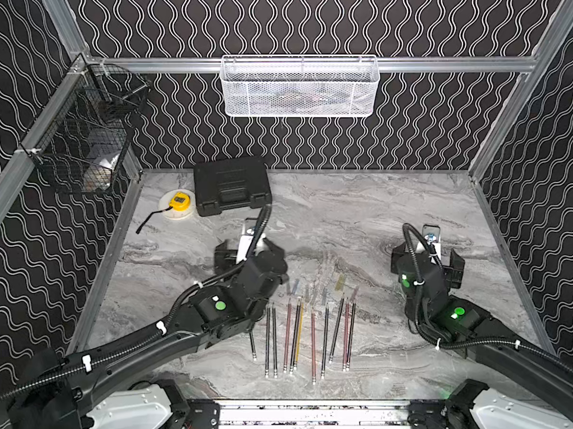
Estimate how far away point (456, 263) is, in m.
0.710
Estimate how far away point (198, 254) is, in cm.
102.6
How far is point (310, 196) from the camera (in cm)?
116.5
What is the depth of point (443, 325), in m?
0.588
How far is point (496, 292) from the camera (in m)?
0.952
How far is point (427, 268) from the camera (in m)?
0.598
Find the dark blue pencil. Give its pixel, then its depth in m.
(295, 332), 0.879 m
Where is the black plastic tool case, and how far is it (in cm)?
(219, 184), 111.8 cm
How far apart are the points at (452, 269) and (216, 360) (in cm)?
56.9
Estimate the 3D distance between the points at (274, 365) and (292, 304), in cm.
16.1
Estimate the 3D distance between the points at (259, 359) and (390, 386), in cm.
30.6
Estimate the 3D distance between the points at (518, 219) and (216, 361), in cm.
92.2
